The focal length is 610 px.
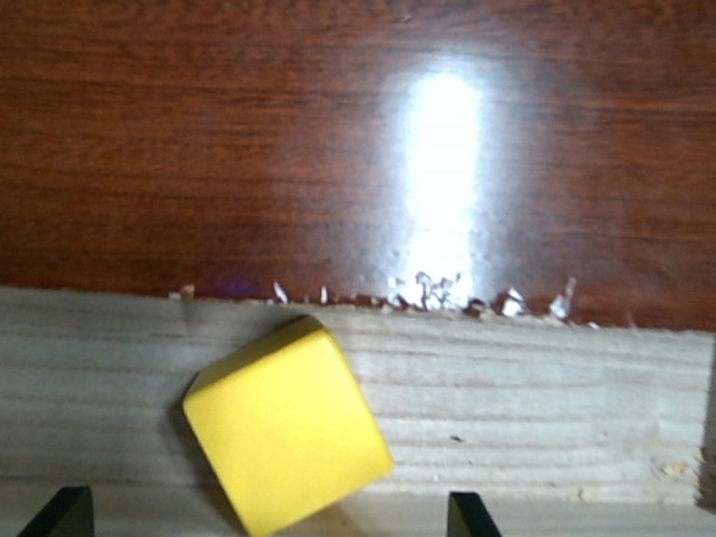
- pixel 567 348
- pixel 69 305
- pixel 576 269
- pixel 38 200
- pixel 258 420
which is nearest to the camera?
pixel 38 200

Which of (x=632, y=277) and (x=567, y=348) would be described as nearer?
(x=632, y=277)

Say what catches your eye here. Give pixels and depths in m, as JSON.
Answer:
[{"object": "small bright yellow cube", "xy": [286, 425], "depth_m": 0.178}]

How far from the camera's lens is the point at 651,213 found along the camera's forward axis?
0.155m

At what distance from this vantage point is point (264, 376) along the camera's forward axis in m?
0.178

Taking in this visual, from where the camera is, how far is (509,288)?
14.8 centimetres

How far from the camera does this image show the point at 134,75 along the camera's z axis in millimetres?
135

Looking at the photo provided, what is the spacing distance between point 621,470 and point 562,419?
3.4cm

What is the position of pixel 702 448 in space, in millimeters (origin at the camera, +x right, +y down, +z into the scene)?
(141, 74, 253)

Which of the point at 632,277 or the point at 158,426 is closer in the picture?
the point at 632,277

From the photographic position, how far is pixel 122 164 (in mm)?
134

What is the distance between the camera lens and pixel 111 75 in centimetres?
13.4

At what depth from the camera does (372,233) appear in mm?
143

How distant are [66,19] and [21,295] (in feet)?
0.384

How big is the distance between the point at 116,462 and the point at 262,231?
0.427 feet

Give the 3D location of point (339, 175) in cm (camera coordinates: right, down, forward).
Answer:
(-0.5, -2.2, 14.2)

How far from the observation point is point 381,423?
0.756ft

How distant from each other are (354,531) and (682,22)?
17.6 centimetres
